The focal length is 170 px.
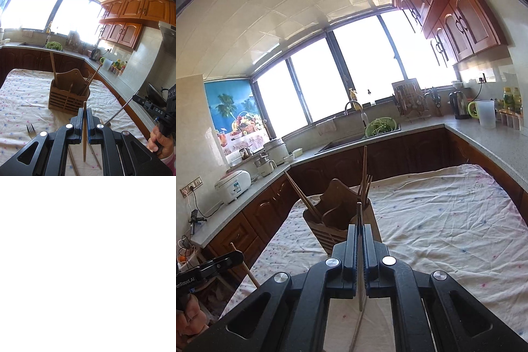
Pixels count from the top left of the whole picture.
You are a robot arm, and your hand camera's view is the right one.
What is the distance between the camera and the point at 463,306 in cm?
4.2

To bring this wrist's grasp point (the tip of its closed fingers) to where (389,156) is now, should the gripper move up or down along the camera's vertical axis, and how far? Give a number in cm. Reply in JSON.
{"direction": "up", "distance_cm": 20.1}

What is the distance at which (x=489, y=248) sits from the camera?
0.231 metres

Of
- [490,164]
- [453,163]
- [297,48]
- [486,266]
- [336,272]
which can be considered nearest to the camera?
[336,272]

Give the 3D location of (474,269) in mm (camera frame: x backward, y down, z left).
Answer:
(-214, 174, -230)

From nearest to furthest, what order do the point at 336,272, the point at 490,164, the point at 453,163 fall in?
1. the point at 336,272
2. the point at 490,164
3. the point at 453,163

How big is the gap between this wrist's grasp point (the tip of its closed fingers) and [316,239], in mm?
403

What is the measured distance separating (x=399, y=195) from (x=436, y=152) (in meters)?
0.872

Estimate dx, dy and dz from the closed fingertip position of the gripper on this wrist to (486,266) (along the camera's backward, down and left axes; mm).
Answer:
(-78, 123, -251)

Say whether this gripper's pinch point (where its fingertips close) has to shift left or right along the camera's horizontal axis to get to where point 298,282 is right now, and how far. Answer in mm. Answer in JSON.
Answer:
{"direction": "left", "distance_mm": 32}

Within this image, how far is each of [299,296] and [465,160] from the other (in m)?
1.037

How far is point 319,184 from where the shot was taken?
5.316ft

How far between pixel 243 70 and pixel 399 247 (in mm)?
2789

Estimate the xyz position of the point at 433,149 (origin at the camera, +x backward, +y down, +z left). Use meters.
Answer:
(-1.205, -0.217, -0.641)

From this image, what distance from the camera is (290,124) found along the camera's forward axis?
2253 mm

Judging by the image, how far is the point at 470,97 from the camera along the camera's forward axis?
4.441 feet

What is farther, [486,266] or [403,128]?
[403,128]

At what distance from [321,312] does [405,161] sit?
1354mm

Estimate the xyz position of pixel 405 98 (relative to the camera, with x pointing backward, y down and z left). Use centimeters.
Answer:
(-142.4, -75.3, -50.8)

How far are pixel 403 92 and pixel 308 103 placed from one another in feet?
4.211

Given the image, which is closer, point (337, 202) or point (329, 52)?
point (337, 202)

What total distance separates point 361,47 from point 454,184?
1972 mm

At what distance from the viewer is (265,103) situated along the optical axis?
2181 millimetres

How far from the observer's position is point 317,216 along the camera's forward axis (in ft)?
1.228

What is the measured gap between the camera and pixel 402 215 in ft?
1.484

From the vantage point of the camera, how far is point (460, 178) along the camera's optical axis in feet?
1.583

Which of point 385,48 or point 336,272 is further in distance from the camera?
point 385,48
